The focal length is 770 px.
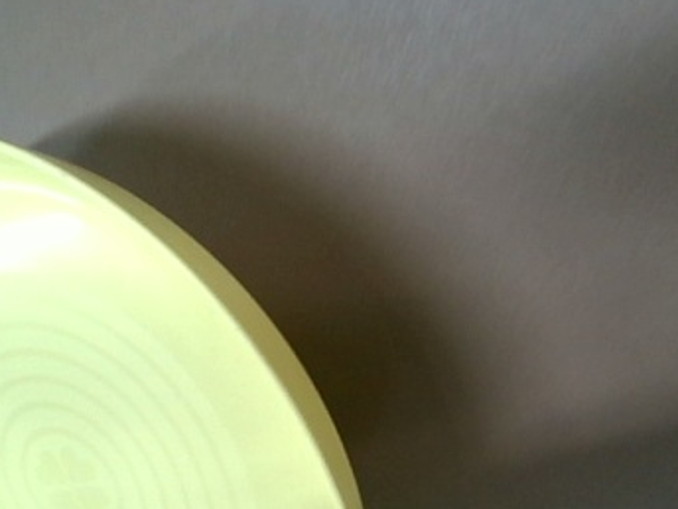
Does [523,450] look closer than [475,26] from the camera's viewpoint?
No

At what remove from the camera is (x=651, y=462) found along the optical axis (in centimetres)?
16.2

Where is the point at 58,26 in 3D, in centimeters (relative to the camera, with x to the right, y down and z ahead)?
(-6.7, -5.4, 19.6)

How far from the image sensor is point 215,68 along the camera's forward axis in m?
0.18

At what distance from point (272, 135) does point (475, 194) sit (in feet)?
0.16

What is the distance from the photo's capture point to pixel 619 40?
144 millimetres

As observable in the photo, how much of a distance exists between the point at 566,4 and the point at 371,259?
68 millimetres

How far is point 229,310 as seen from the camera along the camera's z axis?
5.65 inches

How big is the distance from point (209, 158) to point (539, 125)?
0.08 metres

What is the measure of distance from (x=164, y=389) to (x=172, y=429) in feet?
0.03

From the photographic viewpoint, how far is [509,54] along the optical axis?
153 millimetres

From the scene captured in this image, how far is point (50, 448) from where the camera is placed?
0.660ft

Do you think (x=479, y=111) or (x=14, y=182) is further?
(x=14, y=182)

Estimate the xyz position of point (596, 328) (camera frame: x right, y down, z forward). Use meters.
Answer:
(0.056, 0.016, 0.160)

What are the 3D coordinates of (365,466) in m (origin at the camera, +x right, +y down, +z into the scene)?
(0.007, 0.055, 0.194)

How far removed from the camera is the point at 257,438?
17.1cm

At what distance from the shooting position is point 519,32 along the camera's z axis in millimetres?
151

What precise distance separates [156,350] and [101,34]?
0.08 meters

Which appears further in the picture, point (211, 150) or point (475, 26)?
point (211, 150)

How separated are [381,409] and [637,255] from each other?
73mm

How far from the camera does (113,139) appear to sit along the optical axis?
0.651 feet
